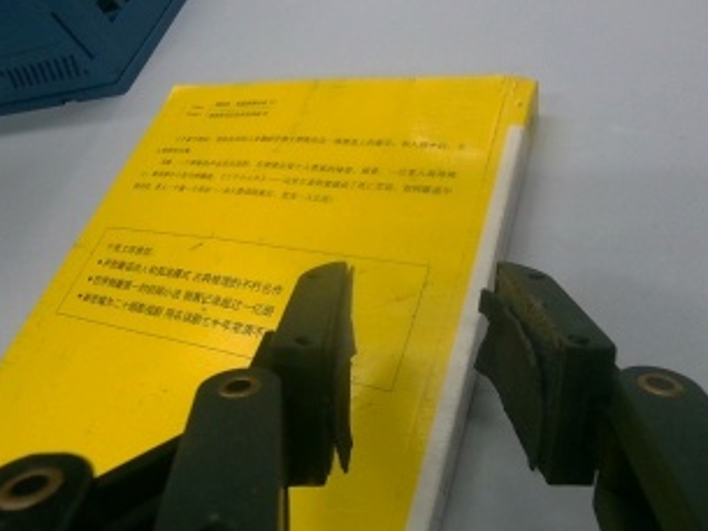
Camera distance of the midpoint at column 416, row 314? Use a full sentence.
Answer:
Relative to the camera, the midpoint at column 416, row 314 sits at a depth of 12.2 centimeters.
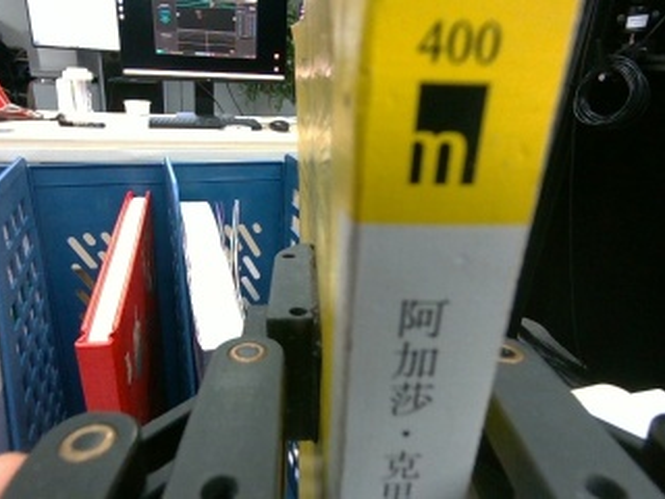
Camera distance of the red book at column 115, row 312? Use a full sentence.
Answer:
Relative to the camera, the red book at column 115, row 312 sits at a depth of 15.6 centimeters.
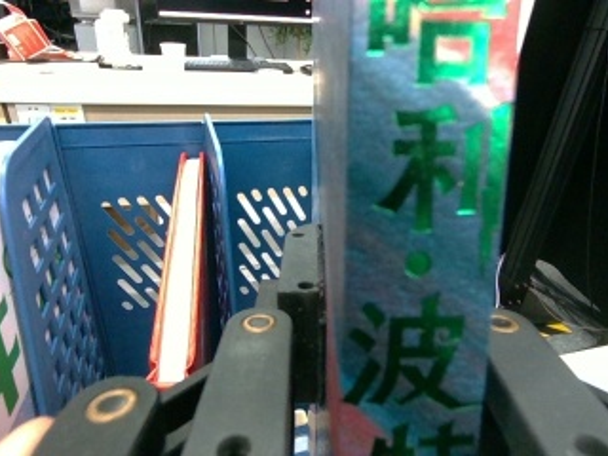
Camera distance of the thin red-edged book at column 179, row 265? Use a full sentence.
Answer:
Relative to the camera, the thin red-edged book at column 179, row 265 sits at a depth of 14.9 centimeters.
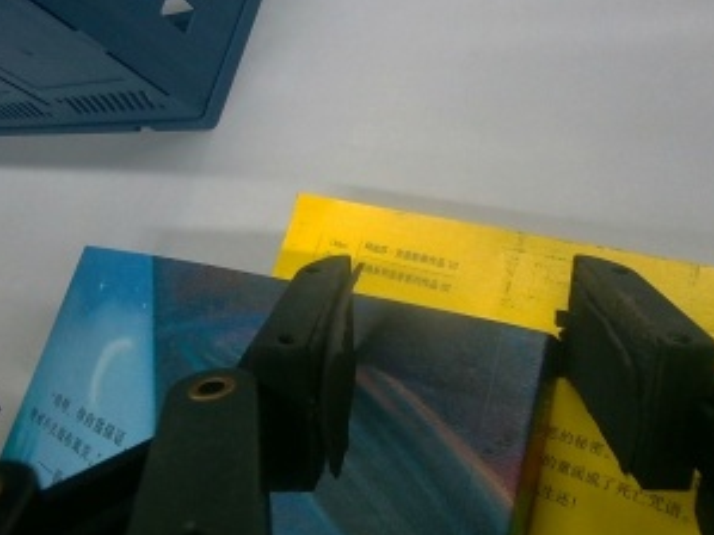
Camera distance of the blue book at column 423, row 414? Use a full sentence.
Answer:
Relative to the camera, the blue book at column 423, row 414 sits at a depth of 9.9 centimeters.
